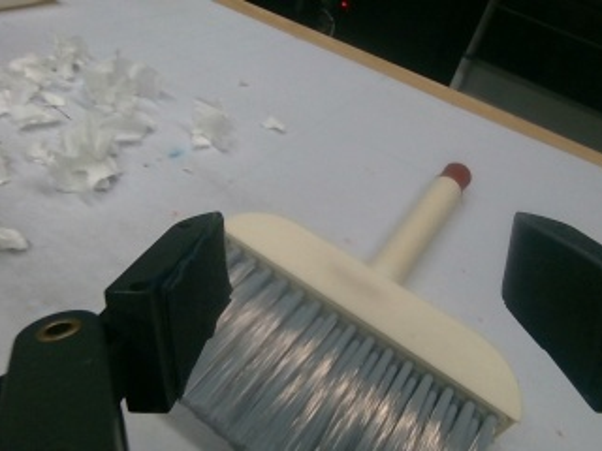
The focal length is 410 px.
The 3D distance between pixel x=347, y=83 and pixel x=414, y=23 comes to 148.6 cm.
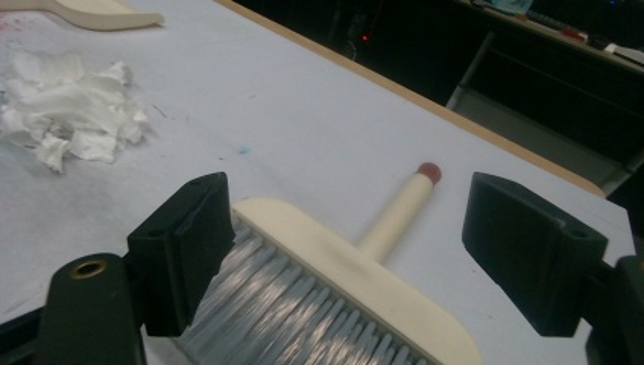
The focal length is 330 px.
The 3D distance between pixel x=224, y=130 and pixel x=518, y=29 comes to 102.2 cm.
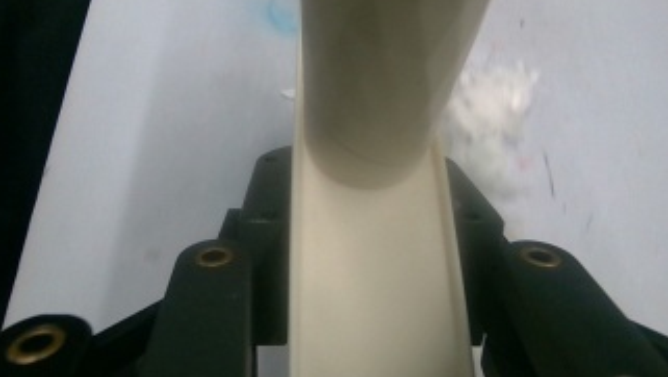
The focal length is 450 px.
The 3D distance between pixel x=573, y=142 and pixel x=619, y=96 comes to 5.0 cm.
